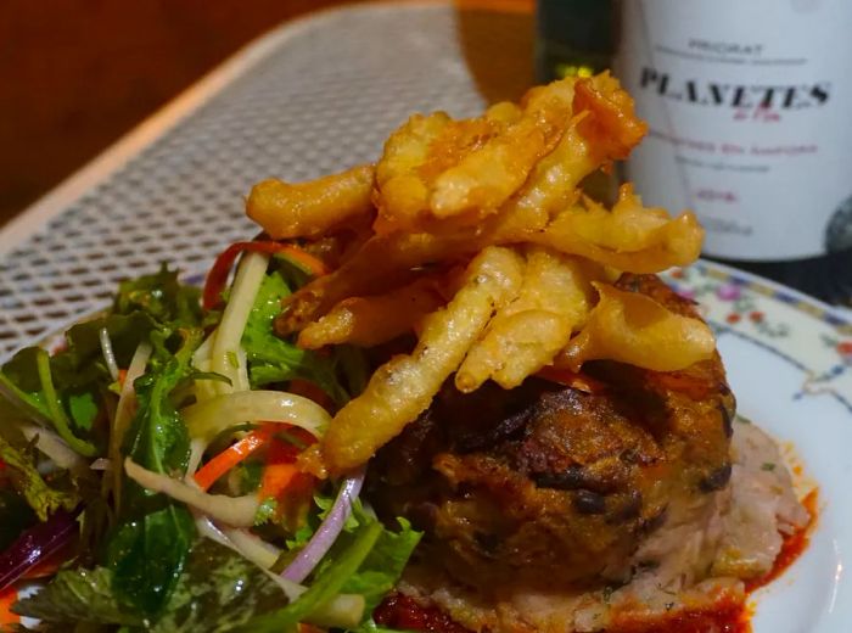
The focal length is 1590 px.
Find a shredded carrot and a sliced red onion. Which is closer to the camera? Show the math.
Shredded carrot: at (254, 247), depth ≈ 38.9 cm
Sliced red onion: at (326, 530), depth ≈ 34.9 cm
Compare the depths: 34.9 < 38.9
Closer to the camera: sliced red onion
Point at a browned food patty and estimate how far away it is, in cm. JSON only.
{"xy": [558, 469], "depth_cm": 34.4}
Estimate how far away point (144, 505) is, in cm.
34.3
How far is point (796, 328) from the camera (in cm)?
44.6
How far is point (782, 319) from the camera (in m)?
0.451
